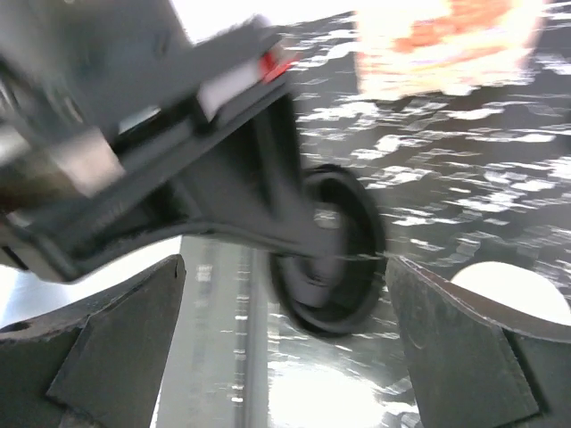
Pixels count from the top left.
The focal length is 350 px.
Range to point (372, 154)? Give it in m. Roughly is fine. 0.52 metres
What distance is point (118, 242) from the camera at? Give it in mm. 78 millimetres
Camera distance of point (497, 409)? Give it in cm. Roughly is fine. 7 centimetres
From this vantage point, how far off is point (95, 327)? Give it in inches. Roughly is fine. 3 inches
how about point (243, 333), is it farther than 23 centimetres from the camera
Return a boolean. True
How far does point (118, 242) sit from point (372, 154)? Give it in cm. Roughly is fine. 48 centimetres
